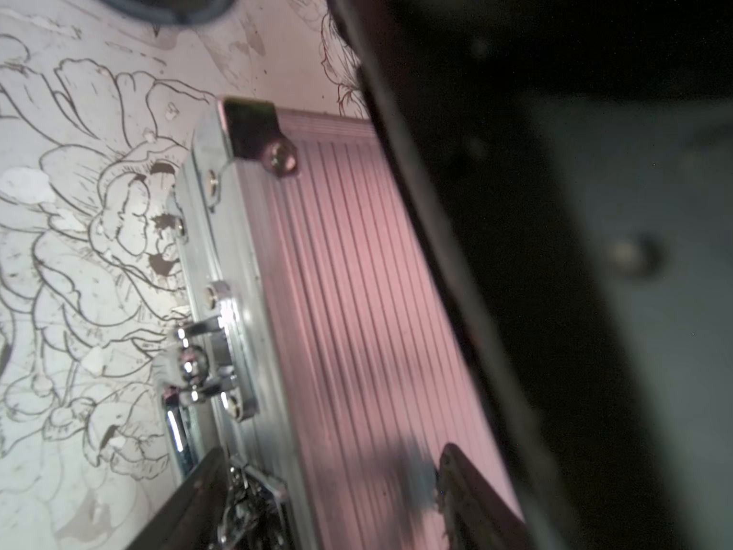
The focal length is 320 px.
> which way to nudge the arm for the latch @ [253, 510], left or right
From what I can see, left.
